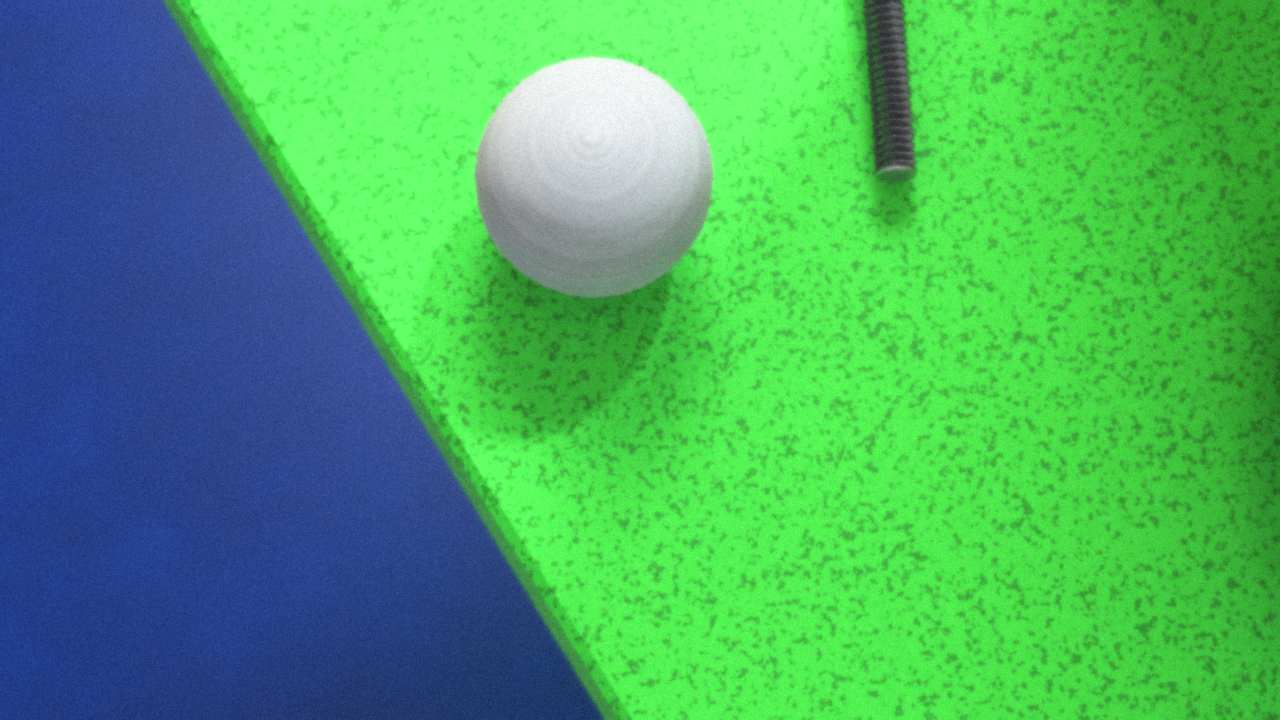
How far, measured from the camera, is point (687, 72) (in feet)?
1.870

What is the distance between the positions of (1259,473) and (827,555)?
0.080 metres

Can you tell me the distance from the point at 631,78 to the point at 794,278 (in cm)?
5.4

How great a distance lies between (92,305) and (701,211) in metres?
0.848

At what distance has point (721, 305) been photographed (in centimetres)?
55.7

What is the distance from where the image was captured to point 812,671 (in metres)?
0.537

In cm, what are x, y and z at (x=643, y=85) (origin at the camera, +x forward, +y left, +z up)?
(52.9, -0.1, 4.8)

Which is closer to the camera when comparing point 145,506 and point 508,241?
point 508,241

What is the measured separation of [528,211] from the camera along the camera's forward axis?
1.721 ft

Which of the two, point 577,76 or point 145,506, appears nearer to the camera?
point 577,76

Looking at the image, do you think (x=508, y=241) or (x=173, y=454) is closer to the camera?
(x=508, y=241)

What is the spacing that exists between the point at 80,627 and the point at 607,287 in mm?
814

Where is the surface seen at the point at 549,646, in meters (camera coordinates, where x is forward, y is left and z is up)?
(1.299, 0.039, -0.123)

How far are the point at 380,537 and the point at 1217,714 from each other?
807 mm

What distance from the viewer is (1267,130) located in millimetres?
567

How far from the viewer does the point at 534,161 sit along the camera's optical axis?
0.522 metres

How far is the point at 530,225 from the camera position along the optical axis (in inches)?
20.68

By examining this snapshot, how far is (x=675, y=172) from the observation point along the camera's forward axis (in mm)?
525

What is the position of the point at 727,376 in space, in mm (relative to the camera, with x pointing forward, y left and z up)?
(553, -16, -3)

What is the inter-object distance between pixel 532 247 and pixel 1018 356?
0.094 meters

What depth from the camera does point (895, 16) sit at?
563 millimetres
